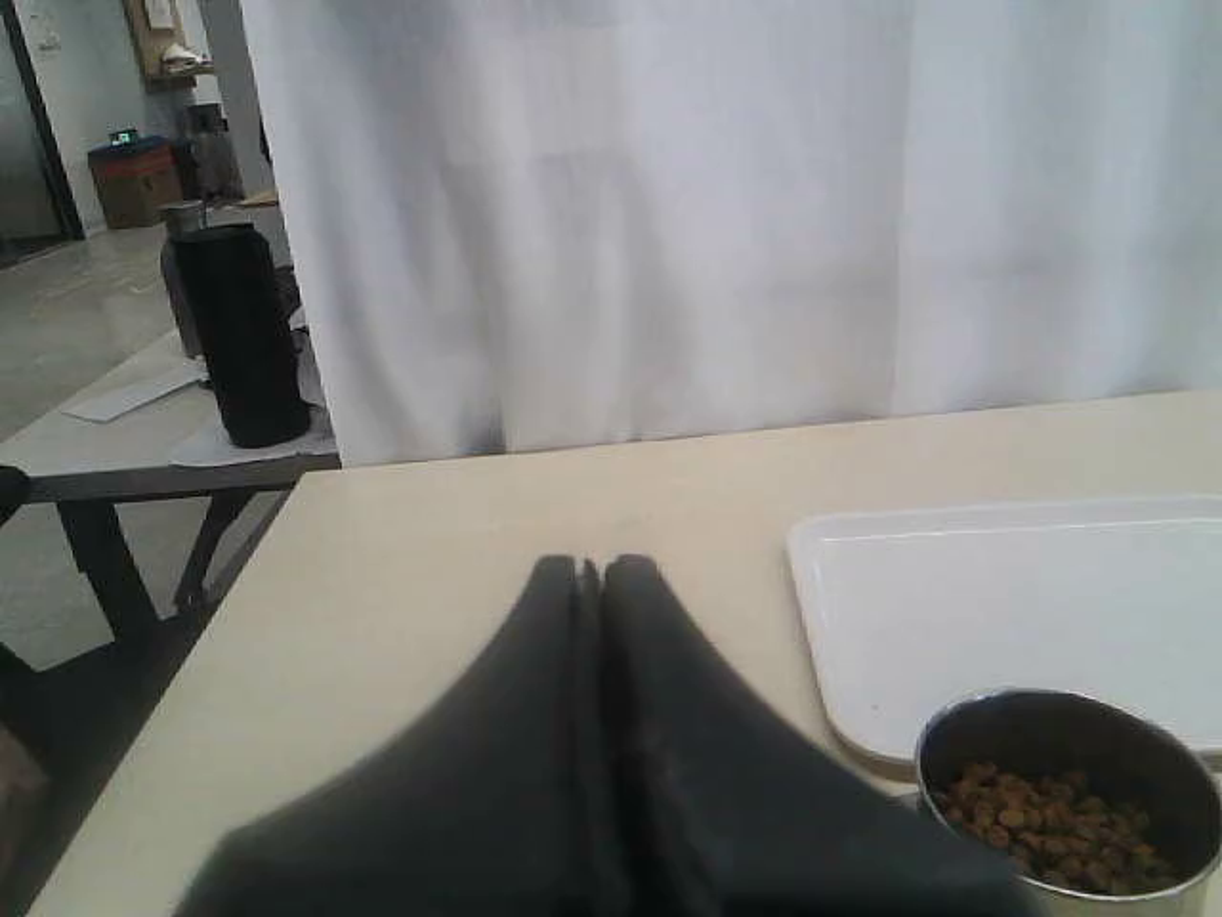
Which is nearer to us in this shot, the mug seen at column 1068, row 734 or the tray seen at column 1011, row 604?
That's the mug.
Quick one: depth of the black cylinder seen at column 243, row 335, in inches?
That's 33.1 inches.
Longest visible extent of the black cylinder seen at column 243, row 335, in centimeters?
I'd put the black cylinder seen at column 243, row 335 at 20.2 centimeters.
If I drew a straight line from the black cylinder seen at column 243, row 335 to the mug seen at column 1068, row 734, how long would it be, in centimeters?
About 71.9 centimeters apart.
